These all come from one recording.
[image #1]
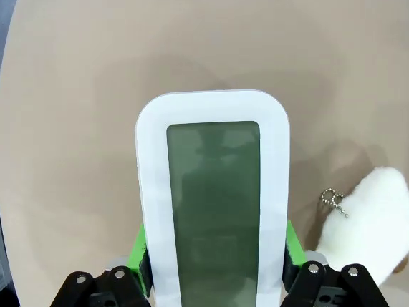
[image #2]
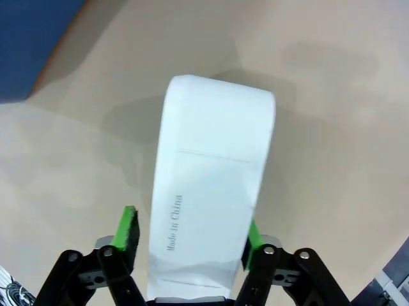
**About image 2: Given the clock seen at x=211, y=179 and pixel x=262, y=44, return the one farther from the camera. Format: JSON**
{"answer": "pixel x=262, y=44"}

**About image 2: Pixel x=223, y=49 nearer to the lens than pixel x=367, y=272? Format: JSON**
{"answer": true}

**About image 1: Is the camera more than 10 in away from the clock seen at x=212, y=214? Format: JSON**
{"answer": false}

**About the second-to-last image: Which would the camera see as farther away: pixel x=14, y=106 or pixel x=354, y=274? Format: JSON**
{"answer": "pixel x=14, y=106"}

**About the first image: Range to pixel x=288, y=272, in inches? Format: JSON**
{"answer_in": 4.4}

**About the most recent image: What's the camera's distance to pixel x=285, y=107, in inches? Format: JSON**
{"answer_in": 6.3}

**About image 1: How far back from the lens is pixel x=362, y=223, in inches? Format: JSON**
{"answer_in": 5.0}

